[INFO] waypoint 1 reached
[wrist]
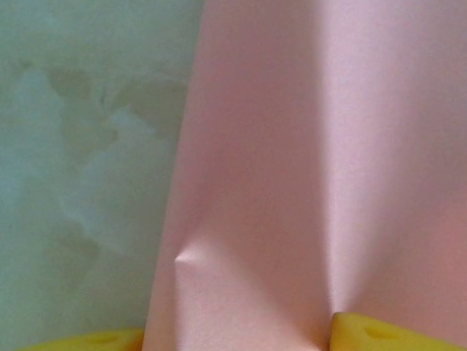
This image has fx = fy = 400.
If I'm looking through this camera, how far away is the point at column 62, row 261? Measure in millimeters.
88
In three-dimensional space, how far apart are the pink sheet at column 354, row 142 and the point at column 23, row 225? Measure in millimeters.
76
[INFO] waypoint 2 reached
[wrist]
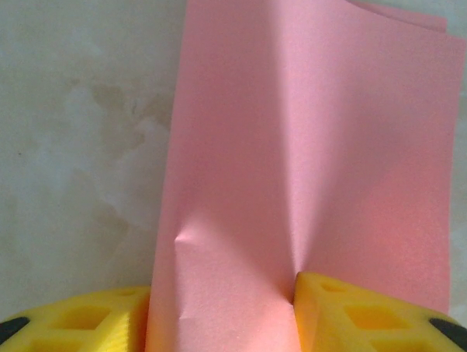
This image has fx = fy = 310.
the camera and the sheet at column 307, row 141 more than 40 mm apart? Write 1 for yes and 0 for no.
1
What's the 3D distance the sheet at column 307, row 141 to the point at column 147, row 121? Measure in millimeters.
48
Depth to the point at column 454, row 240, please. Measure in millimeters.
101
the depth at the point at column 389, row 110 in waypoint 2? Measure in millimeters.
97
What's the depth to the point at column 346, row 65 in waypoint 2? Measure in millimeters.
96
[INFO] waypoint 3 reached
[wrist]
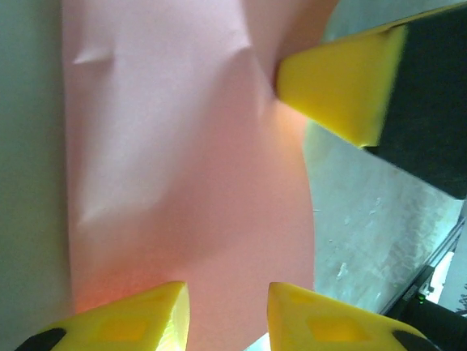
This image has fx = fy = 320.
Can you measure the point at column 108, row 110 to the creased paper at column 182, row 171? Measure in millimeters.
29
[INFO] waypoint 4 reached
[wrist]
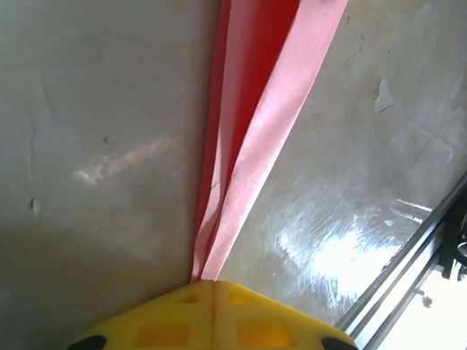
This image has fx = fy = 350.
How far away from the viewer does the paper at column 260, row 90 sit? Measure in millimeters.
82
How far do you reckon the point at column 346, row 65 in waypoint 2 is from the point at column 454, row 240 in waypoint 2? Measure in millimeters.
67
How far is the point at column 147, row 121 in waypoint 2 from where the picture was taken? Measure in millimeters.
88
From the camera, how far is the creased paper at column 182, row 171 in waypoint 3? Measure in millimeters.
96
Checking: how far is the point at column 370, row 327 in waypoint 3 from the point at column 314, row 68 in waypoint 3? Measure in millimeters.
76
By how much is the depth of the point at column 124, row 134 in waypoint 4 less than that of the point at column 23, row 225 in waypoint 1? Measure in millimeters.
23
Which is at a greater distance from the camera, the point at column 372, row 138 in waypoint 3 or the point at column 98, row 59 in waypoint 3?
point at column 372, row 138 in waypoint 3
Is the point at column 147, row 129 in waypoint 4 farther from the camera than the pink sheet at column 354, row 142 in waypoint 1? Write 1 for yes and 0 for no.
0
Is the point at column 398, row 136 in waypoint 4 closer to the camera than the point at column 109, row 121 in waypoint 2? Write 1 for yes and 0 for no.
0
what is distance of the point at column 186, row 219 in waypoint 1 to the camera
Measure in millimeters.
87
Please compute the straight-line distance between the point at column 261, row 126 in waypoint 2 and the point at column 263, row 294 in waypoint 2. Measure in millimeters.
49
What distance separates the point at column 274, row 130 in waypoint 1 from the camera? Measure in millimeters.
89
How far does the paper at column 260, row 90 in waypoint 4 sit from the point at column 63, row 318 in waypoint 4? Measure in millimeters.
64
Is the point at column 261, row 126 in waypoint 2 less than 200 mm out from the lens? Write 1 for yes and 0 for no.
1
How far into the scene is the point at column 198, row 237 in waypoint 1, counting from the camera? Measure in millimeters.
87
